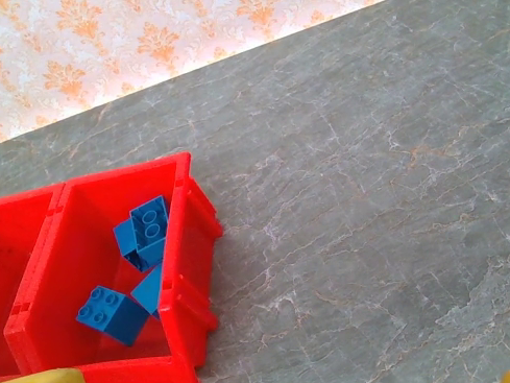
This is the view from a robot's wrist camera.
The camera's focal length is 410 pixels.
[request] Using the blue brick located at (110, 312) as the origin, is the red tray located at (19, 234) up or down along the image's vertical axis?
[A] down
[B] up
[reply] [B]
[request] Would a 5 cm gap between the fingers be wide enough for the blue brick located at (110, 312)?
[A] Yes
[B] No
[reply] [A]
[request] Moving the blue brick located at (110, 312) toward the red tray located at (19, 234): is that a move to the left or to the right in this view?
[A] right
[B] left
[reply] [B]
